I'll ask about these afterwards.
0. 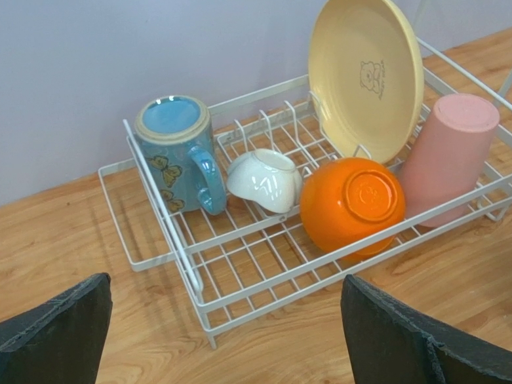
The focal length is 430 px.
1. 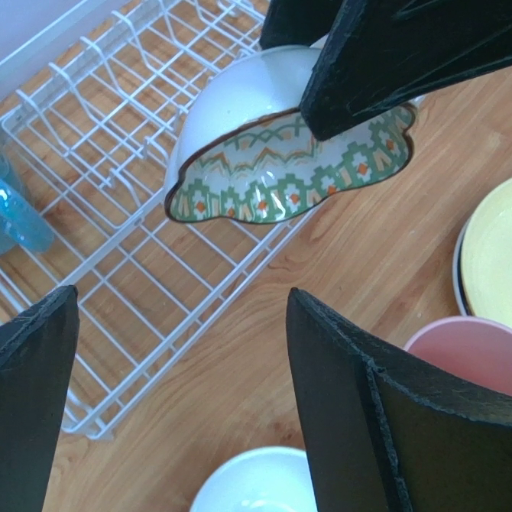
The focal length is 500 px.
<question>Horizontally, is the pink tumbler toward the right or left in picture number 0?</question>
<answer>right</answer>
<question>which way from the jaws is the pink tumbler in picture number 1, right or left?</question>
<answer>right</answer>
